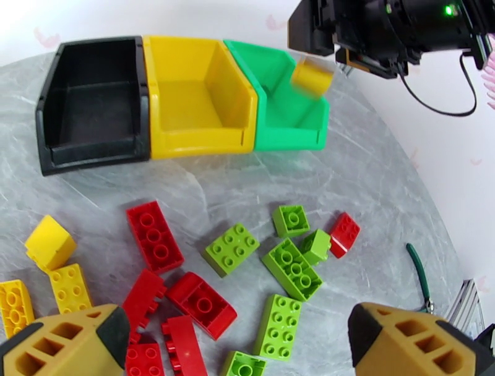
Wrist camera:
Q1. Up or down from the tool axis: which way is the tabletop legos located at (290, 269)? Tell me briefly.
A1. It's down in the gripper's frame.

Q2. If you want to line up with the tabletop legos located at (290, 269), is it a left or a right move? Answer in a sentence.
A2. The tabletop legos located at (290, 269) lies to the gripper's right.

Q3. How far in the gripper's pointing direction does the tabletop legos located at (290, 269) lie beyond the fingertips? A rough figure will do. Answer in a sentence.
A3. The forward offset of the tabletop legos located at (290, 269) from the gripper's fingertips along the gripper's pointing direction is 13 cm.

